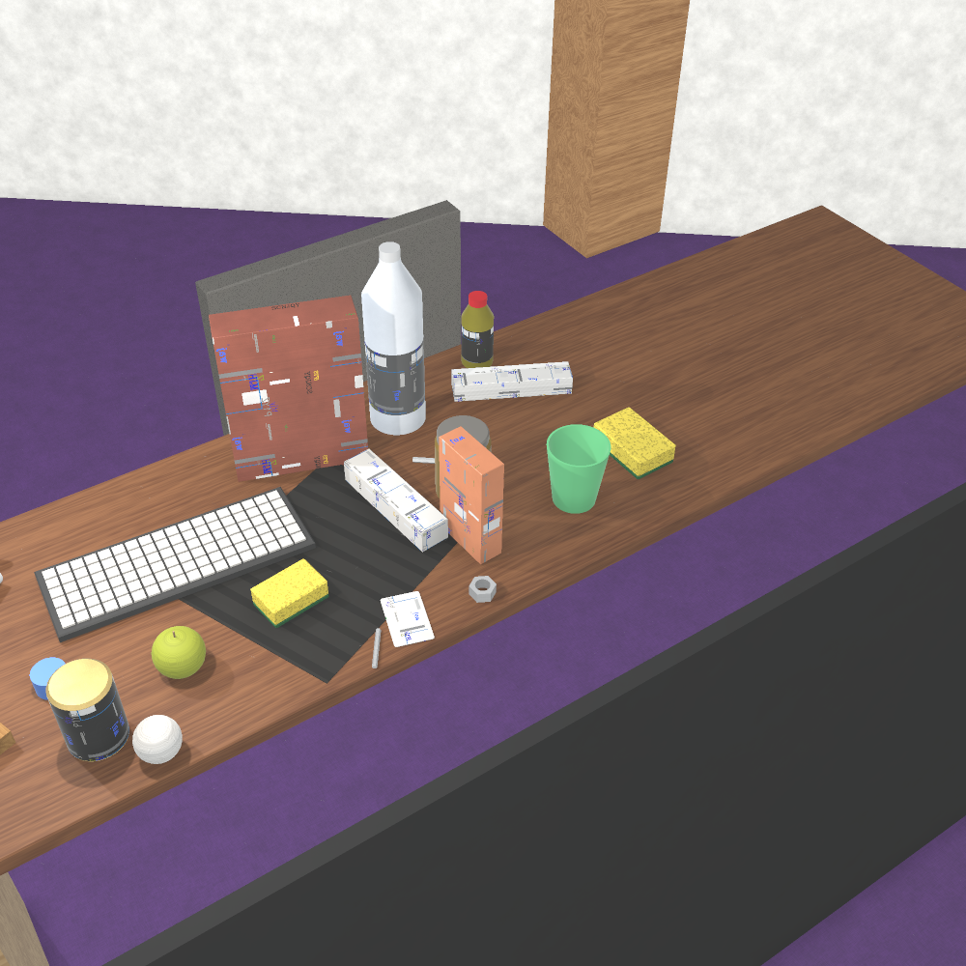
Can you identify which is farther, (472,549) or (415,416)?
(415,416)

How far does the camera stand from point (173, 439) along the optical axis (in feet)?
10.606

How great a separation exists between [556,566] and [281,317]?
1.677ft

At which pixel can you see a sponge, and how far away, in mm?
(290, 593), 1549 mm

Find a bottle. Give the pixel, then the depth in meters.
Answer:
(477,332), 1.902 meters

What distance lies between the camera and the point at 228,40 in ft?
12.135

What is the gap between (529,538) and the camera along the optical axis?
1674mm

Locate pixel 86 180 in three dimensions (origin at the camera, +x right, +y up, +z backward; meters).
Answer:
(-1.378, 1.053, -4.086)

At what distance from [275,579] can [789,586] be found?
26.50 inches

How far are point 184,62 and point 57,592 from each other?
2683 millimetres

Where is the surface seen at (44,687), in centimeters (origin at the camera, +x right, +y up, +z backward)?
(-53.8, -25.1, -144.4)

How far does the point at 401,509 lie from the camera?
1657 millimetres

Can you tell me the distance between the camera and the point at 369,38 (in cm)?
365.7

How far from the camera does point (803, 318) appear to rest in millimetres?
2073

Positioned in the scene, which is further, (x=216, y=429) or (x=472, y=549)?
(x=216, y=429)

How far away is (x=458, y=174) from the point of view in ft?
12.970

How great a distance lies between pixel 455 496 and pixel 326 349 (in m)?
0.273

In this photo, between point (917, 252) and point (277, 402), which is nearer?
point (277, 402)

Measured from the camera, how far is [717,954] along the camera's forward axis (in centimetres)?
196.2
